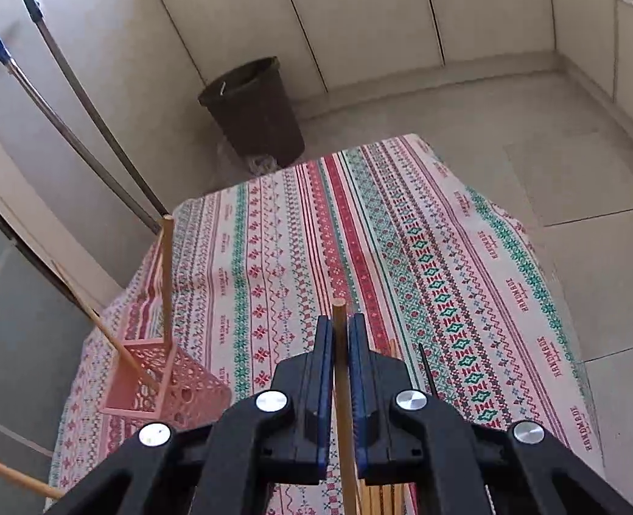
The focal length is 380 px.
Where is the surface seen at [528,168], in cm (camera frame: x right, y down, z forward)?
(49.8, -20.6, 76.5)

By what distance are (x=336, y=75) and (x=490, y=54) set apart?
516mm

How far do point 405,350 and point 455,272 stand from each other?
0.098 m

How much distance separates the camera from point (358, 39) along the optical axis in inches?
40.08

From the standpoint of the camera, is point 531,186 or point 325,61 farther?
point 325,61

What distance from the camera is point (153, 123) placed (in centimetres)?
92.4

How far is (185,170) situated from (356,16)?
2.273 feet

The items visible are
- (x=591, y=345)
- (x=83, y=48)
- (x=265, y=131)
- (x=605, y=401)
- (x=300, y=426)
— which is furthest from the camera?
(x=265, y=131)

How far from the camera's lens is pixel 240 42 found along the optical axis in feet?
3.471

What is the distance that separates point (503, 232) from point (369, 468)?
1.216 ft

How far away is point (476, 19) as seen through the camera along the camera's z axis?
2.952 feet

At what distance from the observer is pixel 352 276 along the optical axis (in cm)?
40.5

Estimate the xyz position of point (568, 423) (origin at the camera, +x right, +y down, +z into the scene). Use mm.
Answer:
(193, 133, 224)

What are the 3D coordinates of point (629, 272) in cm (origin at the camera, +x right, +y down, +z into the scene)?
(56.4, 3.7, 50.7)

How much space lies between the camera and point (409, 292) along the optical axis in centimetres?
36.8

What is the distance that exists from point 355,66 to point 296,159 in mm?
364

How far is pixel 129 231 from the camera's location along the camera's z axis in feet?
2.578

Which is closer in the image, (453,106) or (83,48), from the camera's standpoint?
(83,48)

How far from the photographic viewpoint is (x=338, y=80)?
3.728 feet

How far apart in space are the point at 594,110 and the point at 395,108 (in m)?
0.647

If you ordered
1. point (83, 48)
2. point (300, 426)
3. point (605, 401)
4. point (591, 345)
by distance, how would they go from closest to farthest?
point (300, 426), point (605, 401), point (591, 345), point (83, 48)

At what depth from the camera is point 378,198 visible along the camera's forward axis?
18.31 inches

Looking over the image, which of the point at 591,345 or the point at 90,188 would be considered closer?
the point at 591,345
